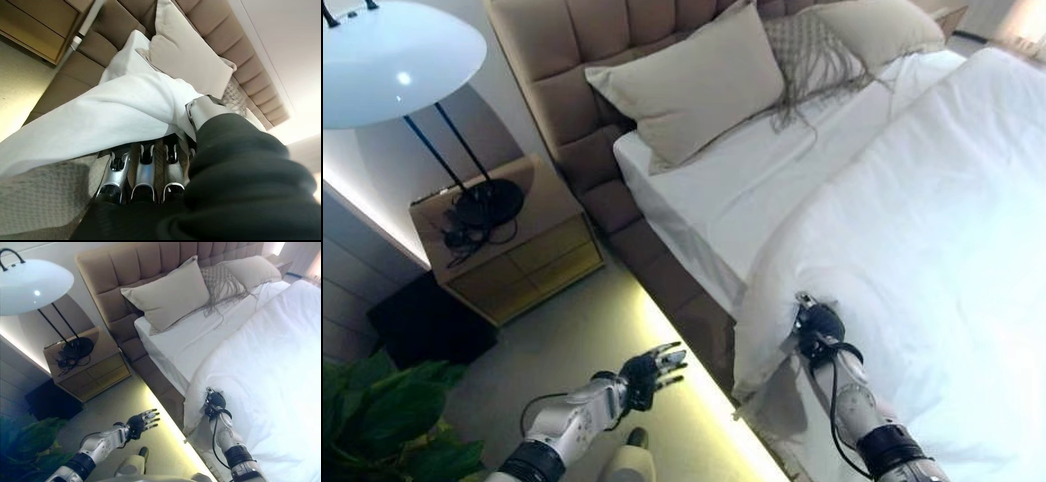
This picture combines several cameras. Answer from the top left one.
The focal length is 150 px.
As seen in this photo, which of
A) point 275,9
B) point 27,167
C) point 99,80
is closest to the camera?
point 27,167

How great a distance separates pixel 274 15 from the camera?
3.265 ft

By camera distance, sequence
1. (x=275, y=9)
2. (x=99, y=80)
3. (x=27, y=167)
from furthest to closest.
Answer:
(x=275, y=9), (x=99, y=80), (x=27, y=167)

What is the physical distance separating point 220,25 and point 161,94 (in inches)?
41.98

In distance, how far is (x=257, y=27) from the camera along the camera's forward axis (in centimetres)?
105.6

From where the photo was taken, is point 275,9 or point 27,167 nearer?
point 27,167

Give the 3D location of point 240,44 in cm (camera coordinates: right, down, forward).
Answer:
(55.6, -51.4, 100.5)

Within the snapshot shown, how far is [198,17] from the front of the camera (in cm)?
87.8

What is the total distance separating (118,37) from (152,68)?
0.34 m

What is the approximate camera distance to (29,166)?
0.08 metres

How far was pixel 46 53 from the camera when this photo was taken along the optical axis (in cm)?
71.6

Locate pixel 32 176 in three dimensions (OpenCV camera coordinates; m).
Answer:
(-0.066, 0.029, 0.082)

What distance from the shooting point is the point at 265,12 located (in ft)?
3.23

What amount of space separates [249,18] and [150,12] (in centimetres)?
68.9

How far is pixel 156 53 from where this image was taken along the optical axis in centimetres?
73.8

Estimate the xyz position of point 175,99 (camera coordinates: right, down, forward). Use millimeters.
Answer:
(13, -15, 100)

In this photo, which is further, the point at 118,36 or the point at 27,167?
the point at 118,36

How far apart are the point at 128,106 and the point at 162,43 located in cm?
76.3

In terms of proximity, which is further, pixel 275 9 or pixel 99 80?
pixel 275 9

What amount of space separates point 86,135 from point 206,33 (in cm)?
108.5

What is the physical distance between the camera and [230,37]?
3.179ft

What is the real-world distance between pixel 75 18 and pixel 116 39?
27.5 centimetres

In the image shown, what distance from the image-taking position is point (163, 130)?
0.10 m
